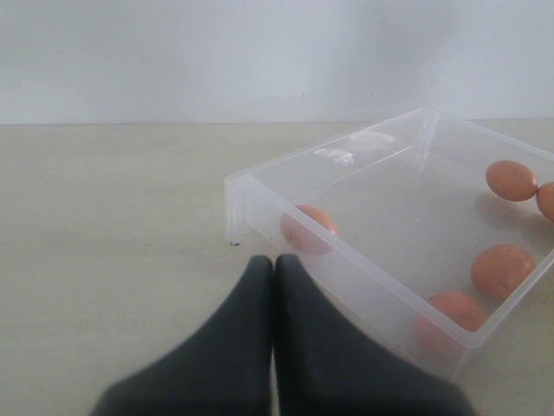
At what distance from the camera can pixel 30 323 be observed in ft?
0.923

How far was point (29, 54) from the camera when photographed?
47.0 centimetres

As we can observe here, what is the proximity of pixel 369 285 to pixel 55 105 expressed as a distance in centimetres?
43.4

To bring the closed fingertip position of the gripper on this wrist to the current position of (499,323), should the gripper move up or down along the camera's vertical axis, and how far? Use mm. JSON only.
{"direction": "down", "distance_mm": 42}

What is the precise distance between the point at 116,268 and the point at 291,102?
323 millimetres

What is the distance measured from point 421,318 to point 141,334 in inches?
6.86

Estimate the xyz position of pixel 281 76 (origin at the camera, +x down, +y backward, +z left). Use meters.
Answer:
(-0.140, -0.535, -0.008)

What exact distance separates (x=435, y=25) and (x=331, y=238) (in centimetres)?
37.7

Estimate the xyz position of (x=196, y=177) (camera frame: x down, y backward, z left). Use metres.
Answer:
(-0.012, -0.443, 0.082)

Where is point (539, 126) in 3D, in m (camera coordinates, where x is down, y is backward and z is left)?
(-0.089, -0.611, -0.375)

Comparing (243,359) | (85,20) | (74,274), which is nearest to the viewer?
(243,359)

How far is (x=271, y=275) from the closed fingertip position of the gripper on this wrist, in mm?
21

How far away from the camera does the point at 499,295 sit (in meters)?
0.300

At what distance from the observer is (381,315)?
27.3 cm

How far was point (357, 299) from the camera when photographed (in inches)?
11.33

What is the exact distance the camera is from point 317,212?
349 mm

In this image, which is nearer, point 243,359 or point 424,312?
point 243,359

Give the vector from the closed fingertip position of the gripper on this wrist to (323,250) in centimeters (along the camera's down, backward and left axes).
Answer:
(1.0, -17.1, -3.1)

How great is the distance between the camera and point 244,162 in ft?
1.559

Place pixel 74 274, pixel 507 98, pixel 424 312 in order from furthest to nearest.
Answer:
pixel 507 98 → pixel 74 274 → pixel 424 312

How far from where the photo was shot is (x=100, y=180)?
0.430 metres

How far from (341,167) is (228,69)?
196 mm

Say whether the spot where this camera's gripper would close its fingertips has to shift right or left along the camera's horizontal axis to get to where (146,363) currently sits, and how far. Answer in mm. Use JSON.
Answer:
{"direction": "left", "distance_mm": 80}

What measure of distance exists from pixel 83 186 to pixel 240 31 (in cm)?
24.4

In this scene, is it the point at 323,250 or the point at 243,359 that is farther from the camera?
the point at 323,250

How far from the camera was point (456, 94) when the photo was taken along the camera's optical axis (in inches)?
23.31

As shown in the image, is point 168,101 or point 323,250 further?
point 168,101
